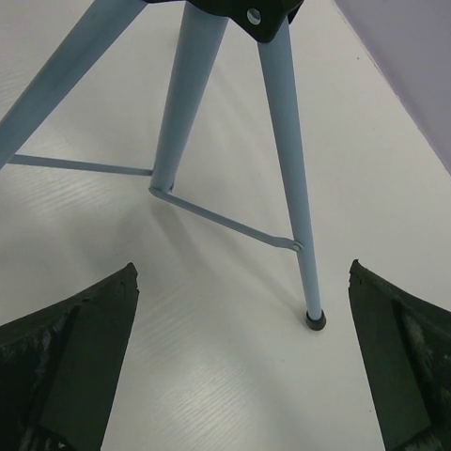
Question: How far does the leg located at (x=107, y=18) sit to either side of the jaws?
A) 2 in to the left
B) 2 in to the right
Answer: A

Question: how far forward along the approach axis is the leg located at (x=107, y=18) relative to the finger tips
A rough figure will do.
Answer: 2 in

